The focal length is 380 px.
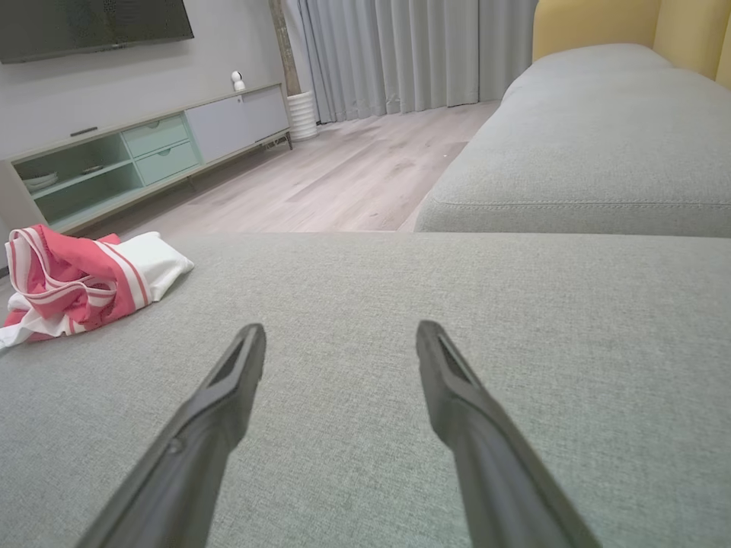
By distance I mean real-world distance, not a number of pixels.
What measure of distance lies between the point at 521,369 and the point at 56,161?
2.218 m

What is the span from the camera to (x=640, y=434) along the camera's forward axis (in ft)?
0.558

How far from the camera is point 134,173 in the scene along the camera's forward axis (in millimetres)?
1988

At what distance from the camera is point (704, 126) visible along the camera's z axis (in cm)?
62.9

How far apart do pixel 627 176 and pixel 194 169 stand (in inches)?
91.48

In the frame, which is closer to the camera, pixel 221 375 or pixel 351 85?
pixel 221 375

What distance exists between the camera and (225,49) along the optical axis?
2.917 m

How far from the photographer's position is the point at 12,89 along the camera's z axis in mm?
1709

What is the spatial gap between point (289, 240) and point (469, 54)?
3.571 meters

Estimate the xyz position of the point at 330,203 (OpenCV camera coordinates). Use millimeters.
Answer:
(-169, -329, 1782)

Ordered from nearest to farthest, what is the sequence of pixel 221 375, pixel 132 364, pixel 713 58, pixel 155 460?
pixel 155 460 → pixel 221 375 → pixel 132 364 → pixel 713 58

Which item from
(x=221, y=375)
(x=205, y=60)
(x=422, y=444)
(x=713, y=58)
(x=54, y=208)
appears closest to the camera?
(x=221, y=375)

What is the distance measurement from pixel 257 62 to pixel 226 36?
363 millimetres

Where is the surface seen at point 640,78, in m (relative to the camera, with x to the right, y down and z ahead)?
(0.733, -0.520, 1.069)

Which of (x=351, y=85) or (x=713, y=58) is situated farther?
(x=351, y=85)

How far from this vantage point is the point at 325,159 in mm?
2603

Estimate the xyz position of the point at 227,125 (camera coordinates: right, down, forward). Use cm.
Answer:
(-92.8, -99.7, 251.8)

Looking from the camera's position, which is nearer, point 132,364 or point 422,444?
point 422,444

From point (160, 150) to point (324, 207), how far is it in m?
1.107

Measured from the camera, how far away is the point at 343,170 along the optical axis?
2279mm

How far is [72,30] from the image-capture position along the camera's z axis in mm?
1878

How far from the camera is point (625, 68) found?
1.328 meters
